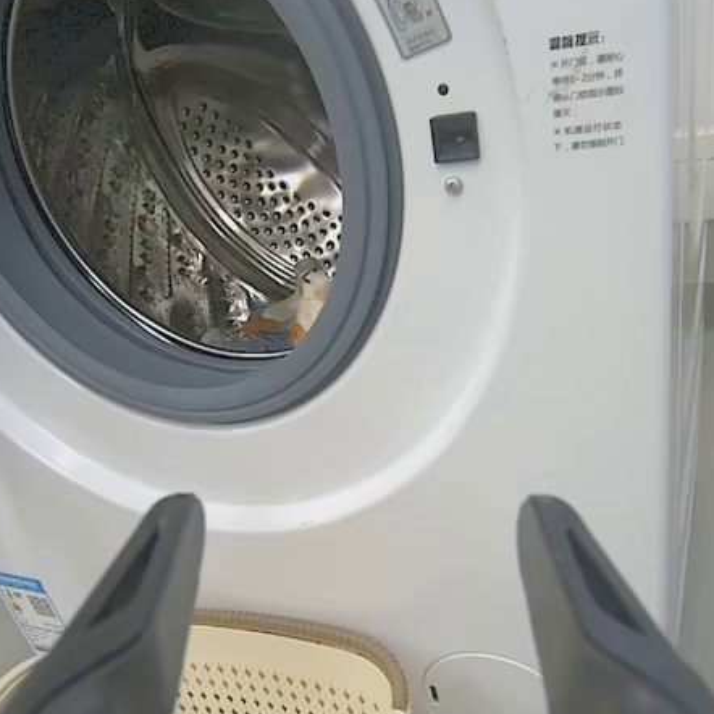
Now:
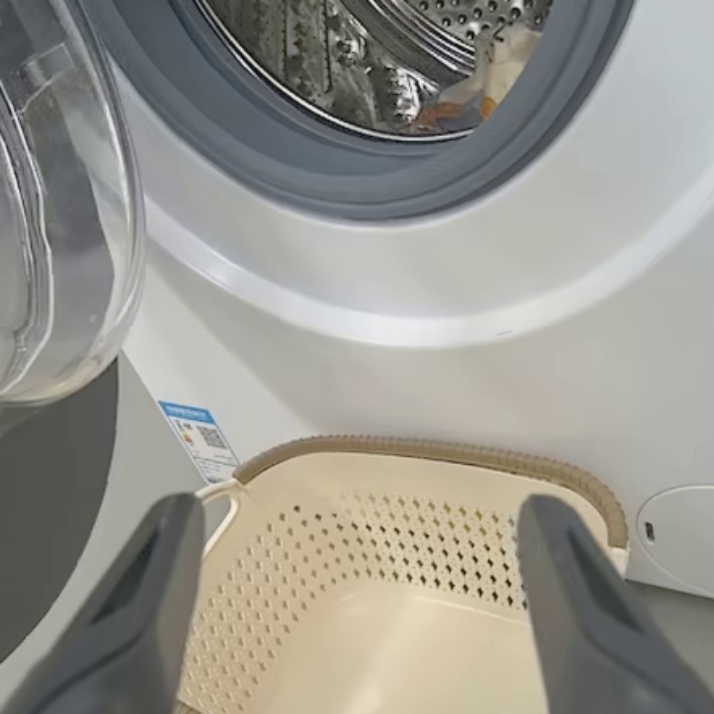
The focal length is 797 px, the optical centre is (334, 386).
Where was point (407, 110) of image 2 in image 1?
[238, 317]
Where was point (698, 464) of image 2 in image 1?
[465, 634]
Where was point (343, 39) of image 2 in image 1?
[183, 254]
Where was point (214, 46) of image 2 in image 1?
[67, 265]
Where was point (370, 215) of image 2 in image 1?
[196, 418]
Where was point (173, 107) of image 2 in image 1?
[27, 317]
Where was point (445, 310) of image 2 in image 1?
[258, 500]
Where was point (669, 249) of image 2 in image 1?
[427, 462]
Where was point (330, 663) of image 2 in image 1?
out of view
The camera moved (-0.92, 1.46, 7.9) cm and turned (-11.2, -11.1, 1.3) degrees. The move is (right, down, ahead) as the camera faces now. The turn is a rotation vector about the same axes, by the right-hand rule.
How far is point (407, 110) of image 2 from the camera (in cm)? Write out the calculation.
Same point in image 1: (238, 317)
Lens distortion: small
With the camera's turn undone = (238, 317) rotated by (11.2, 11.1, -1.3) degrees = (389, 156)
Parallax in y = 156 - 110 = 46 px
Pixels from centre = 156 - 386 = -230 px
Depth = (focal length · move down - pixels from centre · move ahead) / parallax = (797 · 1.46 - (-230) · 7.9) / 46 = (1163.62 - (-1817)) / 46 = 2980.62 / 46 = 64.8 cm
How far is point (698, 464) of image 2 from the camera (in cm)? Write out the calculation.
Same point in image 1: (465, 634)
Lens distortion: small
With the camera's turn undone = (465, 634) rotated by (11.2, 11.1, -1.3) degrees = (626, 474)
Parallax in x = 626 - 698 = -72 px
Pixels from centre = 626 - 334 = 292 px
Depth = (focal length · move right - pixels from centre · move ahead) / parallax = (797 · (-0.92) - 292 · 7.9) / (-72) = (-733.24 - 2306.8) / (-72) = -3040.04 / (-72) = 42.2 cm
